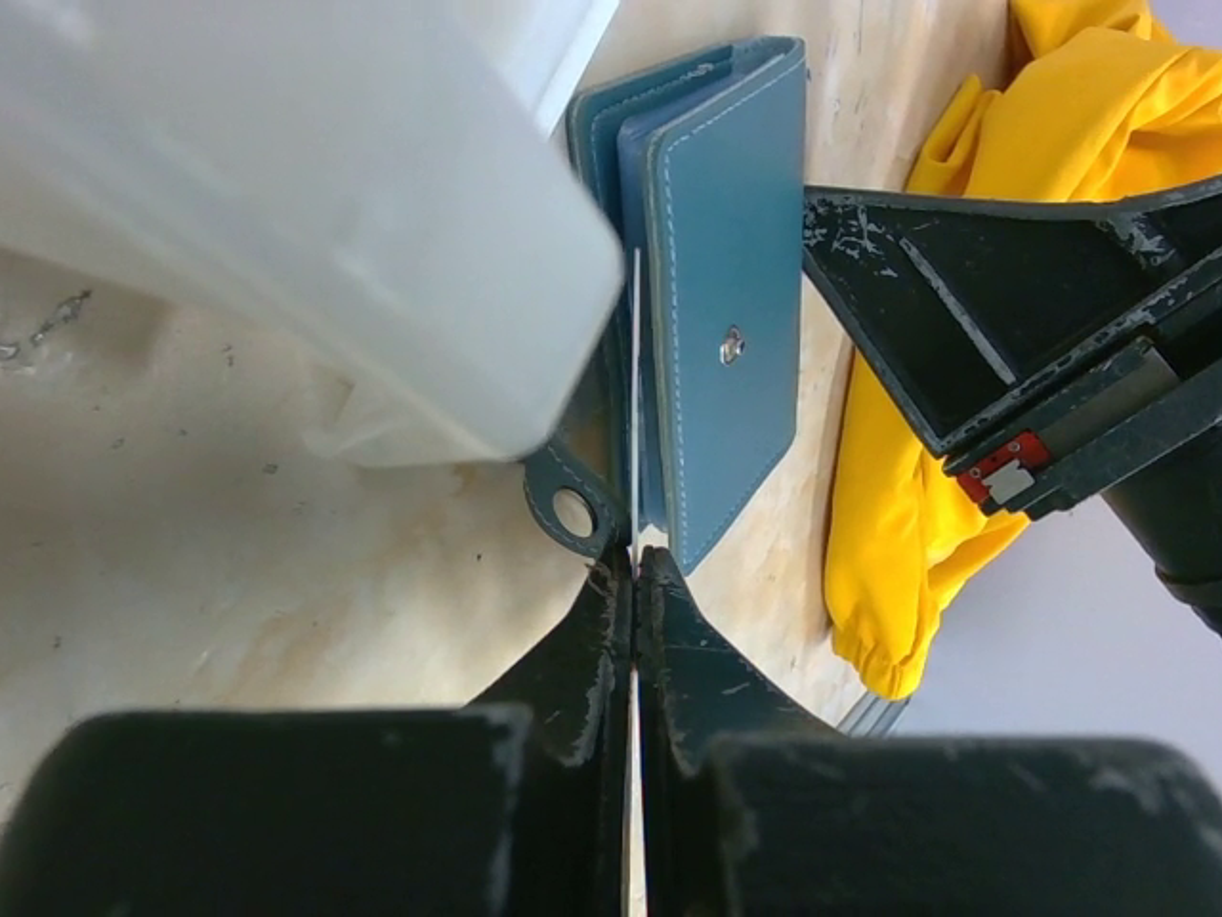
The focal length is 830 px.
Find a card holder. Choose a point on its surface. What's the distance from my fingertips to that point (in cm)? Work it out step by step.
Where the fingertips would meet: pixel (636, 566), depth ~ 14.9 cm
Card holder: pixel (680, 132), depth ~ 14.3 cm
Ahead = object depth - fingertip depth = 14.3 - 14.9 = -0.6 cm
Right of the fingertips ~ 0.8 cm
Down from the fingertips ~ -7.6 cm
Total distance = sqrt(ahead**2 + right**2 + down**2) = sqrt((-0.6)**2 + 0.8**2 + (-7.6)**2) = 7.7 cm
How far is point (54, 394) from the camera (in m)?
0.089
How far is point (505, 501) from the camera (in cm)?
16.2
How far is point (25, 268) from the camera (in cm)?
8.3
